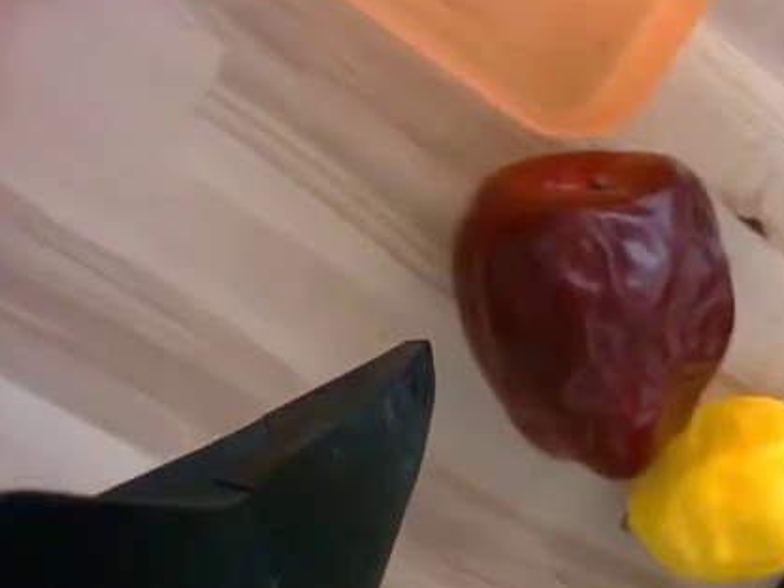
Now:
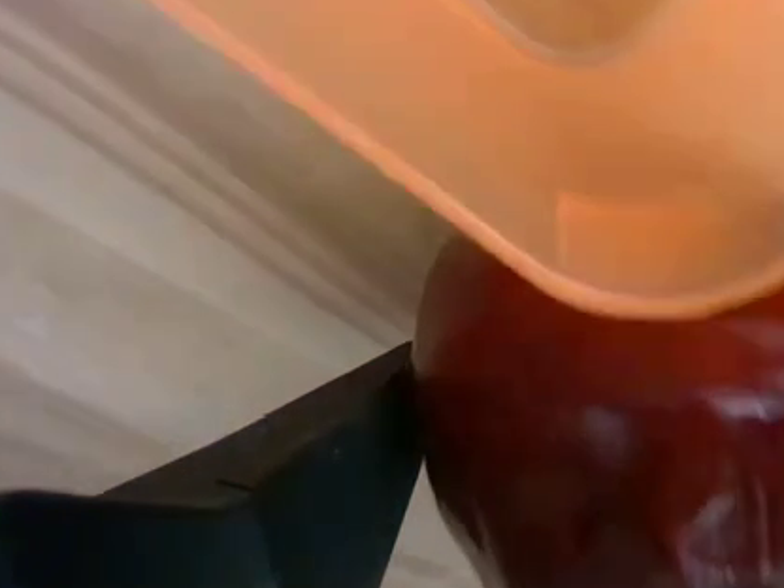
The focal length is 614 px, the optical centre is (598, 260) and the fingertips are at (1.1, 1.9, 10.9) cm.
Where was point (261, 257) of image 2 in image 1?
[381, 240]
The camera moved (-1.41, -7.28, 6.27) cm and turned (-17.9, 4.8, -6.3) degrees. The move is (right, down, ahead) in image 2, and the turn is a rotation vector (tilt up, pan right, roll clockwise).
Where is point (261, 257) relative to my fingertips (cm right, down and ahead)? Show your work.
Same point in image 1: (381, 240)
Lens distortion: small
With the camera's turn undone = (381, 240) rotated by (17.9, -4.8, 6.3) degrees = (318, 5)
Parallax in y = 5 - 257 = -252 px
Pixels from centre = 5 - 260 = -255 px
Depth = (focal length * move down - pixels from centre * move ahead) / parallax = (614 * (-7.28) - (-255) * 6.27) / (-252) = (-4469.92 - (-1598.85)) / (-252) = -2871.07 / (-252) = 11.4 cm
Right of the camera = (x - centre x) * depth / focal length = (261 - 598) * 11.4 / 614 = -6.3 cm
Down from the camera = (y - centre y) * depth / focal length = (257 - 260) * 11.4 / 614 = -0.1 cm
From the fingertips = (right, down, depth) - fingertips = (-6.3, -0.1, 11.4) - (1.1, 1.9, 10.9) = (-7.4, -2.0, 0.5) cm
If I closed now, would that point be between the fingertips? no
